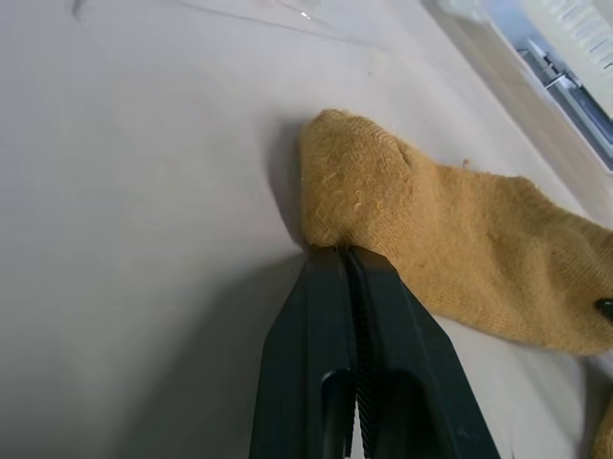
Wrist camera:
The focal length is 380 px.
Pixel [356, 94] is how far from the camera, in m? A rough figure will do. around 0.17 m
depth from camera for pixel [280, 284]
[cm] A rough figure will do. around 9 cm
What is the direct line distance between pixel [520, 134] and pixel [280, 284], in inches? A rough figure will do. around 14 in
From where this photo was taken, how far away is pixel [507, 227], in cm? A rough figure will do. around 16 cm
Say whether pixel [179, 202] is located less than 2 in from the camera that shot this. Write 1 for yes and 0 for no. 0
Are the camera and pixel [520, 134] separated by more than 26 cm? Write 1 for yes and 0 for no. 1
